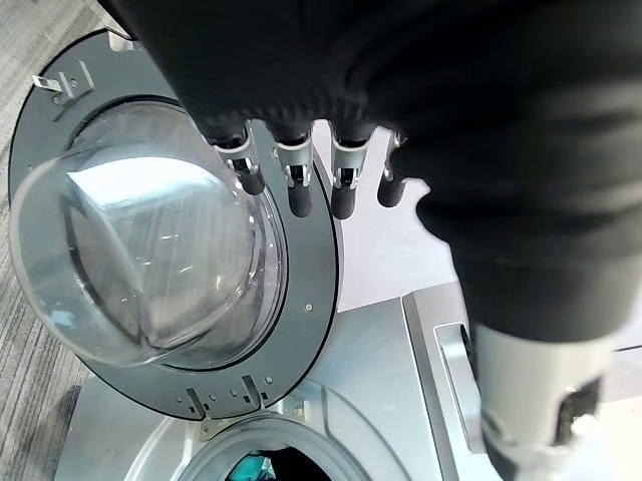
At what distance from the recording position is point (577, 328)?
0.218 ft

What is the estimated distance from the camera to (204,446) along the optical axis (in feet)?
1.399

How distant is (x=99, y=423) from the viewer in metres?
0.488

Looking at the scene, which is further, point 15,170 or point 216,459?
point 216,459

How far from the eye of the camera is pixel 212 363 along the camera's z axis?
38.6 cm

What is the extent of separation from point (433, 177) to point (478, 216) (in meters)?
0.012

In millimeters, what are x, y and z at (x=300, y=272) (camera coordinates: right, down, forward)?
(-28, 15, 326)

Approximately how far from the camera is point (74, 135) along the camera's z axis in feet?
1.073

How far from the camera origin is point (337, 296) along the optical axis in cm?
32.3

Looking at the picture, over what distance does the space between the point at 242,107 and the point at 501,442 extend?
4.70 inches

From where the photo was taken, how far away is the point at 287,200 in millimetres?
309

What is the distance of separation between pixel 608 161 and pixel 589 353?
44 millimetres

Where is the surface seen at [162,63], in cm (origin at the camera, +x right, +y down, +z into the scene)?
(-3.7, -4.3, 7.0)

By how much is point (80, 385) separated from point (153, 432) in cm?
25.8

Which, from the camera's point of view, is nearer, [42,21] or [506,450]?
[506,450]

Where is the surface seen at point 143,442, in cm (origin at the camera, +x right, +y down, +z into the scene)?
(-25.6, 26.0, 44.2)

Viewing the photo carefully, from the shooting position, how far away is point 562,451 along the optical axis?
0.087m

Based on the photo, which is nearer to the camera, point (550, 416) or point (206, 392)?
point (550, 416)

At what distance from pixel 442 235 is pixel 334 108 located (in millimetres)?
40

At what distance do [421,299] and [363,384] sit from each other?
0.124 metres

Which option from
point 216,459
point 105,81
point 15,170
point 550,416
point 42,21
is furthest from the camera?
point 42,21

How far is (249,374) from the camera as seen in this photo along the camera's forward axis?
1.239 feet

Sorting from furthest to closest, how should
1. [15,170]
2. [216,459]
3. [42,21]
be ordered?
[42,21], [216,459], [15,170]
